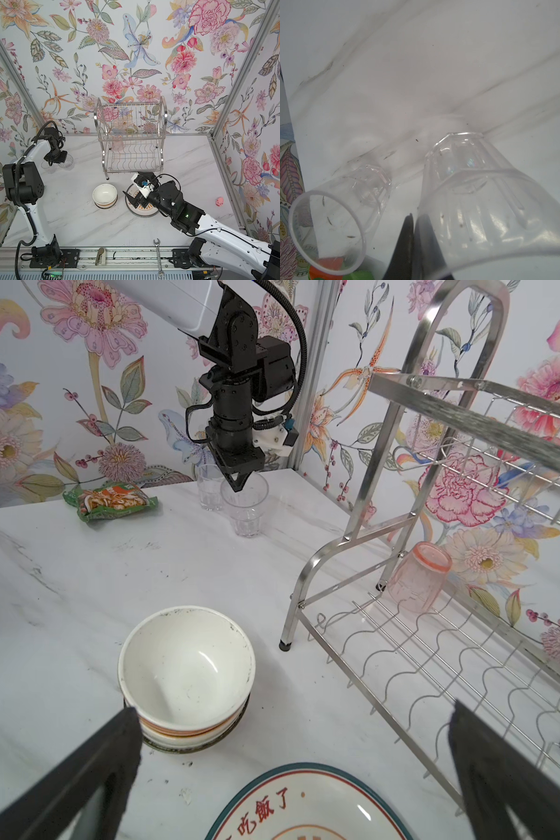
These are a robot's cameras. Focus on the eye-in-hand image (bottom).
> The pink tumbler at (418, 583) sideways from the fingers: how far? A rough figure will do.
right 19cm
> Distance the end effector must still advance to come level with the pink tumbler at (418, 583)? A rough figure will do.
31cm
